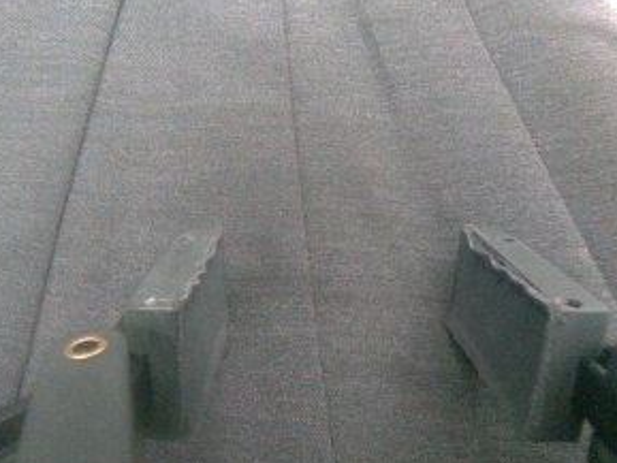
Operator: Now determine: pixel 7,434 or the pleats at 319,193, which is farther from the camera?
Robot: the pleats at 319,193
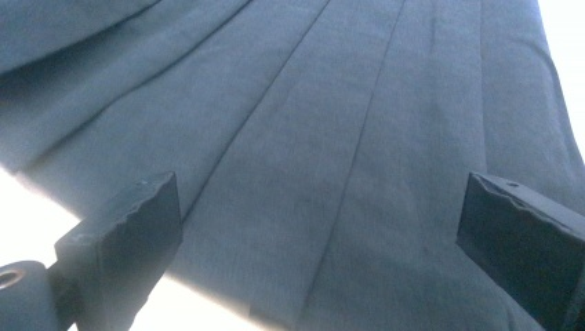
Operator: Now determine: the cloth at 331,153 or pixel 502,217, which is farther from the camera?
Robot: the cloth at 331,153
